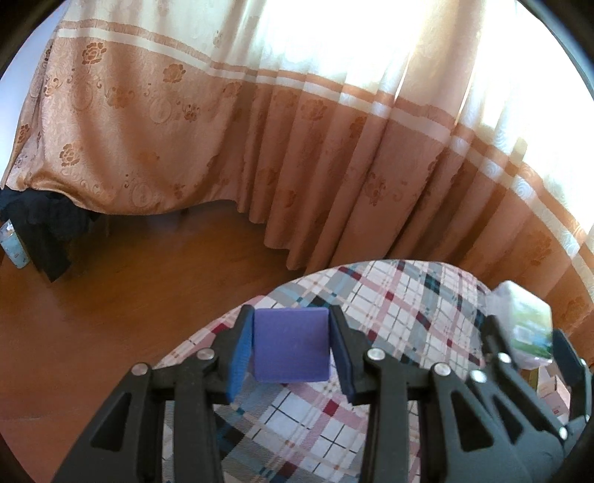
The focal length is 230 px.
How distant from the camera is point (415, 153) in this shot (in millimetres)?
385

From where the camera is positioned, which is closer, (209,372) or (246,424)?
(209,372)

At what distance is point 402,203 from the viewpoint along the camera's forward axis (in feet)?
1.513

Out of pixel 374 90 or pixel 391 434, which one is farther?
pixel 374 90

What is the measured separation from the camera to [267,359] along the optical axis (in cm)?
10.1

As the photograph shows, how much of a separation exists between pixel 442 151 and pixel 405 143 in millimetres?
84

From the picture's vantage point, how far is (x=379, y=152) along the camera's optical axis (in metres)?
0.483

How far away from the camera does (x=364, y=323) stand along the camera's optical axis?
0.155 meters

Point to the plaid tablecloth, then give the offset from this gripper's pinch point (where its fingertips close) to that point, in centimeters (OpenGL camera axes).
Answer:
(394, 301), offset (8.8, -0.5, -4.5)

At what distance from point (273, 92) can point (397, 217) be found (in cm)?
63.8

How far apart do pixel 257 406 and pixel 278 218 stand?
2.658 ft

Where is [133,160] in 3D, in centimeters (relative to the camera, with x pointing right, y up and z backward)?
(-55.1, 33.0, -60.5)

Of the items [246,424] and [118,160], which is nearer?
[246,424]

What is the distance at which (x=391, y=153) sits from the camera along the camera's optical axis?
0.443 metres

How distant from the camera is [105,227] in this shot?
825mm

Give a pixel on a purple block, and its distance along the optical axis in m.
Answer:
(291, 353), 0.102 m

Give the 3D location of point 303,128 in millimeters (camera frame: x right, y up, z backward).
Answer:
(39, 398, -635)

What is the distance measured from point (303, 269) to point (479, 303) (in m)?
0.768

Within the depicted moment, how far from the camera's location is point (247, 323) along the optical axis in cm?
10.1
